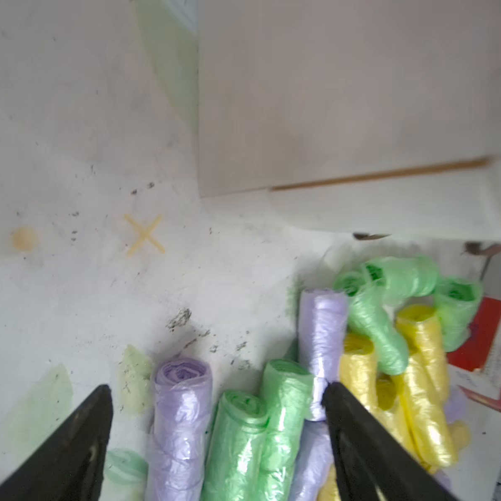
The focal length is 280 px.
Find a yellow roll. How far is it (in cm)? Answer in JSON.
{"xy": [422, 406], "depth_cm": 28.7}
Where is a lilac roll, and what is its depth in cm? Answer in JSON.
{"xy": [183, 376], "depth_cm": 17.9}
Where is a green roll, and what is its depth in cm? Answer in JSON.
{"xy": [458, 293], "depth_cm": 29.8}
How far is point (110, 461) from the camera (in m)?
0.172
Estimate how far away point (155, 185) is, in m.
0.173
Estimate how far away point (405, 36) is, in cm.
7.2
